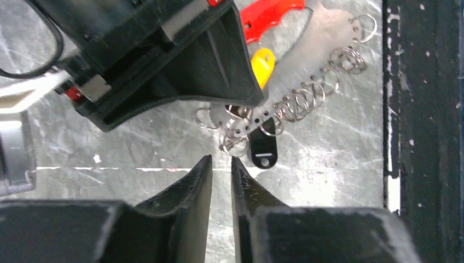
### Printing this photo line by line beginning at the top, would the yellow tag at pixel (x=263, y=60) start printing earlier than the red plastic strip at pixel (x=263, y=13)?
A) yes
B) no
B) no

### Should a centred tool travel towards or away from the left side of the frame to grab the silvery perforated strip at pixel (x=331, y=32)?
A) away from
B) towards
A) away from

